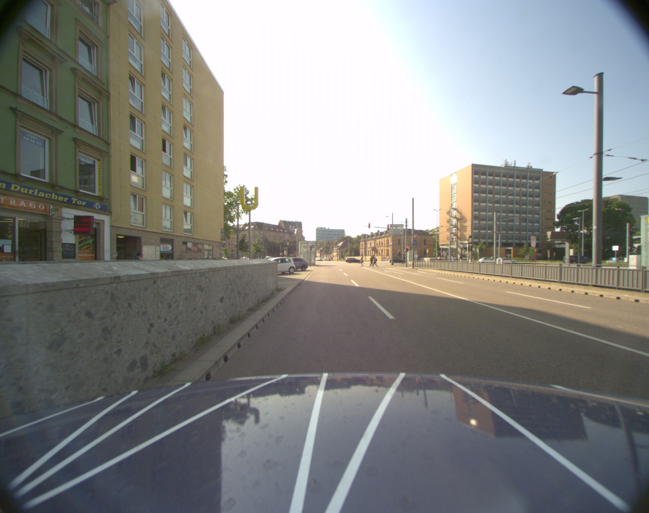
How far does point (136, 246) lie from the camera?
16.3m

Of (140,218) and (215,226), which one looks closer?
(140,218)

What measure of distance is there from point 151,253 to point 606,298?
2535 centimetres

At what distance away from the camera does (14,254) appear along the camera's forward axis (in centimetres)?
991

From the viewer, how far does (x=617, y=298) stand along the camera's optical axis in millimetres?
8324

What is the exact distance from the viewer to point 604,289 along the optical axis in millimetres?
9537

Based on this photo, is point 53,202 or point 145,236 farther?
point 145,236

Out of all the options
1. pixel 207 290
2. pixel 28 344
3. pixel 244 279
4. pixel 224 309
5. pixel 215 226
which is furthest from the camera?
pixel 215 226

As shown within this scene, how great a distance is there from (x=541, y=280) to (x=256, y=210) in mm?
14673

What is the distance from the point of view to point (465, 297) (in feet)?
28.5

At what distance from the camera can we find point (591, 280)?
9.62 metres

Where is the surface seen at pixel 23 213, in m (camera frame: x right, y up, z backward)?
(-13.06, 1.99, -9.85)

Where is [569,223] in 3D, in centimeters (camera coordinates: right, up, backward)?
(7669, 1121, -7171)

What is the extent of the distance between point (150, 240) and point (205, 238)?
7695mm

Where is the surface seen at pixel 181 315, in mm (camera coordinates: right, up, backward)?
(-2086, -818, -3288)

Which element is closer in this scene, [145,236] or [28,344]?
[28,344]

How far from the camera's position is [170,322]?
3.05 m

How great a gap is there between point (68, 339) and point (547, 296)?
1358 cm

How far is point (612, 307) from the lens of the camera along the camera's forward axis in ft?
24.6

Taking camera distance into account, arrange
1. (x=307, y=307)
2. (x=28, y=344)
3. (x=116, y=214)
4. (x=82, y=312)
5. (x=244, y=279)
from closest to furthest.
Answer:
(x=28, y=344) < (x=82, y=312) < (x=244, y=279) < (x=307, y=307) < (x=116, y=214)

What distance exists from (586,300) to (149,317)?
13.4 meters

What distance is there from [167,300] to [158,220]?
1885 cm

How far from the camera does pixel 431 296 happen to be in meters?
8.78
